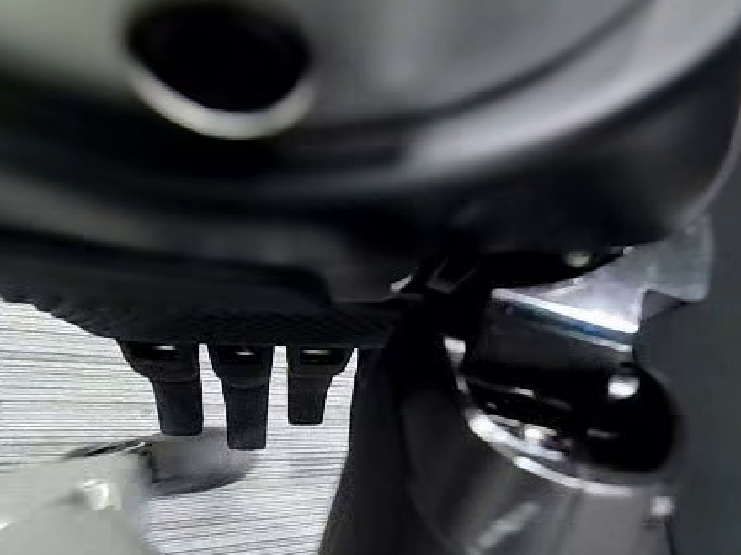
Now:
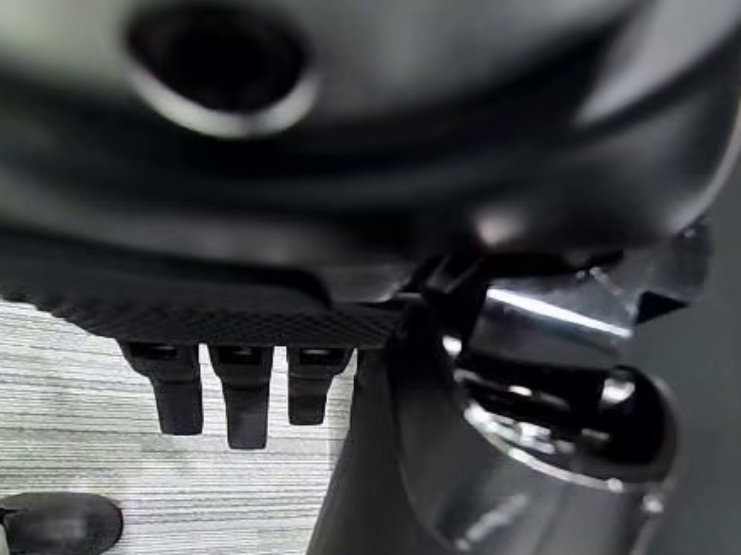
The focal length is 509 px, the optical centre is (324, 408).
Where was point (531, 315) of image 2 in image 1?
moved
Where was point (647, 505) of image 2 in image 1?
on the gripper
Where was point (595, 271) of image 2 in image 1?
on the gripper
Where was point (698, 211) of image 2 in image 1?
on the gripper
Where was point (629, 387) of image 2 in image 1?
on the gripper
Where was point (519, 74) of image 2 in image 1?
on the gripper
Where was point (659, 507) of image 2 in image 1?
on the gripper
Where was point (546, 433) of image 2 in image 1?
on the gripper
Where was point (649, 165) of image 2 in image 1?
on the gripper
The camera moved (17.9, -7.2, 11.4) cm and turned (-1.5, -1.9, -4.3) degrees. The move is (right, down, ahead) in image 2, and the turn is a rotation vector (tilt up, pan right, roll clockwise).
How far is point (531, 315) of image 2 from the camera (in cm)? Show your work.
In image 1: it moved, so can't triangulate
Depth ≈ 6.4 cm
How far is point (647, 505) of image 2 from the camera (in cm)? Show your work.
In image 1: it moves with the camera, so can't triangulate
Depth ≈ 6.1 cm
